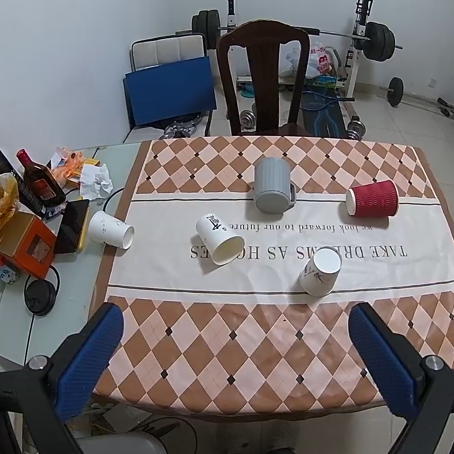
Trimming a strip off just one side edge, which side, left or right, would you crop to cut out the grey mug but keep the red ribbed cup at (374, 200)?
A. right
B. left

B

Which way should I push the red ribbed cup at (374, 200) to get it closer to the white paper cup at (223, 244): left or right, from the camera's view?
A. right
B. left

B

